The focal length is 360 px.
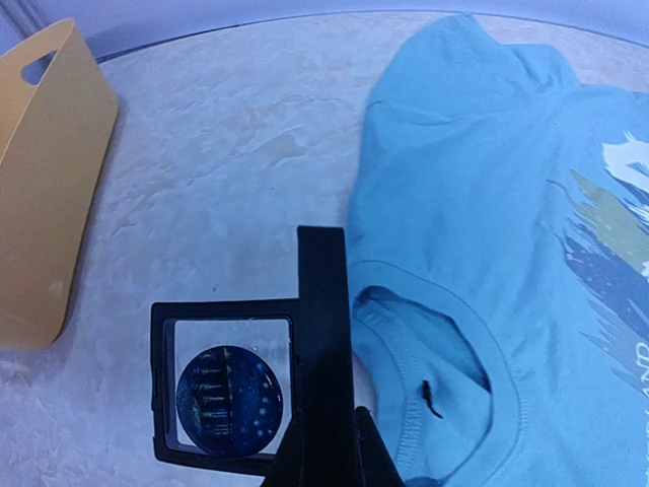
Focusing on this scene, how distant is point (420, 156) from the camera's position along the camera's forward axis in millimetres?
251

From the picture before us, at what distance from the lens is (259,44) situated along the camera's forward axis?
0.336 m

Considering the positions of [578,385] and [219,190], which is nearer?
[578,385]

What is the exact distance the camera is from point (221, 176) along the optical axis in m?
0.274

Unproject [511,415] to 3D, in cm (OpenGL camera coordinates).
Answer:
(11.1, -10.2, -17.7)

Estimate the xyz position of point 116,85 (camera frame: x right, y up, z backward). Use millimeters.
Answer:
(-251, 190, -350)

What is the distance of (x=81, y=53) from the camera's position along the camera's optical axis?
239 mm

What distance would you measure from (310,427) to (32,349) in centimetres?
27.7

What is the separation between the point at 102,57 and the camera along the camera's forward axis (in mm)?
397

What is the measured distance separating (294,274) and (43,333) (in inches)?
8.18

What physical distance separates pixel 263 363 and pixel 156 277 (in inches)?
6.48

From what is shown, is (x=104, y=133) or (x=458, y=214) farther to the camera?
(x=104, y=133)

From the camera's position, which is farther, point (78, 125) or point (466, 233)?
point (78, 125)

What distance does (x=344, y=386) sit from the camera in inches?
3.25

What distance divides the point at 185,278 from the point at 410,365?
6.49 inches

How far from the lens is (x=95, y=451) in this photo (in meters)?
0.202

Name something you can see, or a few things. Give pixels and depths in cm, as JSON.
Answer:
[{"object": "round blue brooch", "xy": [225, 397], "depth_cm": 11.8}, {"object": "brooch case", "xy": [162, 386], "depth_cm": 12.7}]

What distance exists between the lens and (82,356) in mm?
232
